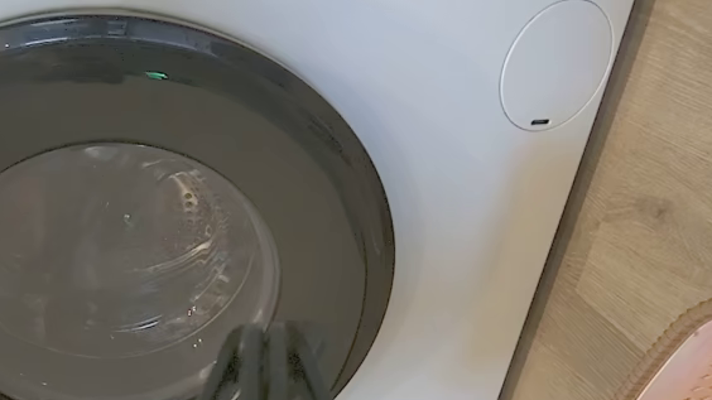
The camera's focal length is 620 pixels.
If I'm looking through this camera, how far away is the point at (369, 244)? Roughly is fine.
0.56 metres
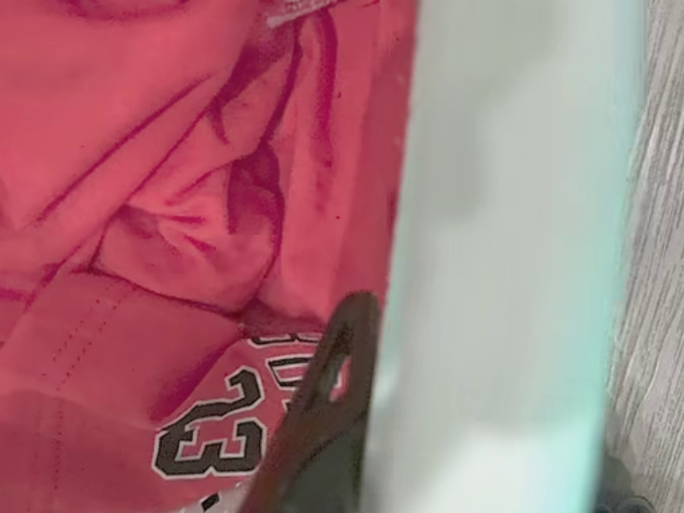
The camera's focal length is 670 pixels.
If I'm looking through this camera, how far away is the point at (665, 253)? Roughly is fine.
0.35 metres
